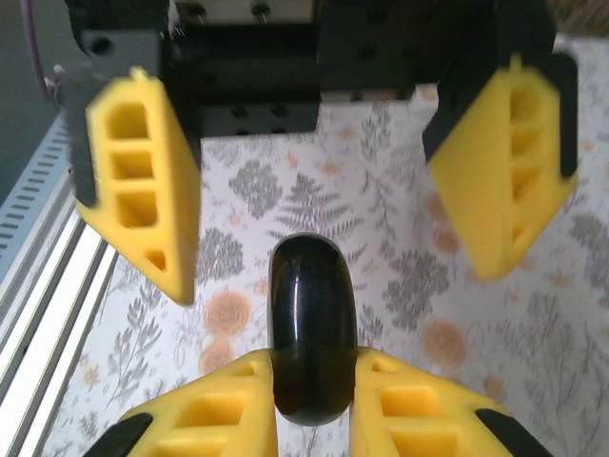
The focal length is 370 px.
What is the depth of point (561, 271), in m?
0.374
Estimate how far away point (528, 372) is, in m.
0.323
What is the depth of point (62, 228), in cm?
36.2
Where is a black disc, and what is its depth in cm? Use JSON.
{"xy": [309, 314], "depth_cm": 8.0}
